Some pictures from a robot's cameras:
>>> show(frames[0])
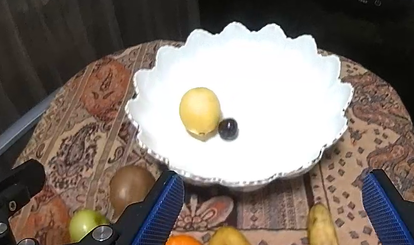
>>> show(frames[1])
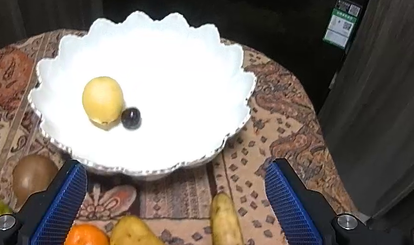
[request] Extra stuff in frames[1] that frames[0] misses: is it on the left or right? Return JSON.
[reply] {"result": "right"}
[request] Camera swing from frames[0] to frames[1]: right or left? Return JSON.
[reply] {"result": "right"}
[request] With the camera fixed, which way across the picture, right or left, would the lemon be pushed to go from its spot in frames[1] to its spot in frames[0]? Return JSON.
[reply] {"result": "right"}
